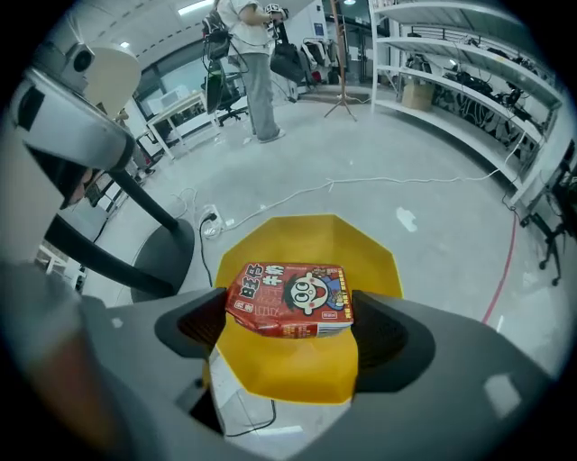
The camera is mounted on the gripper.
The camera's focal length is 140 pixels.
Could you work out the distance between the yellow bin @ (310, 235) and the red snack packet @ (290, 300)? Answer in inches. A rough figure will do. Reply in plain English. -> The red snack packet @ (290, 300) lies at a distance from the yellow bin @ (310, 235) of about 5in.
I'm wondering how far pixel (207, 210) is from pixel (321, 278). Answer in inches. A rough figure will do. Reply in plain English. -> As the crow flies, pixel (321, 278) to pixel (207, 210) is 30in.
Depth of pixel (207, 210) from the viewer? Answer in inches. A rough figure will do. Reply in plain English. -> The depth of pixel (207, 210) is 27in.
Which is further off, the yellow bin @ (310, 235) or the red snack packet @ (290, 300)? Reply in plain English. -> Comparing the red snack packet @ (290, 300) and the yellow bin @ (310, 235), the more distant object is the yellow bin.
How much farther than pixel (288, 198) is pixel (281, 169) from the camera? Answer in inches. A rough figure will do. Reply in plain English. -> Seen from the camera, pixel (281, 169) lies further off than pixel (288, 198) by about 6in.
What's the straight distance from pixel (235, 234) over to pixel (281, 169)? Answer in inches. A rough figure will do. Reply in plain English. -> The real-world distance between pixel (235, 234) and pixel (281, 169) is approximately 19in.
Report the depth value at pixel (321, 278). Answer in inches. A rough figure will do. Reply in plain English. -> The range from the camera to pixel (321, 278) is 4in.
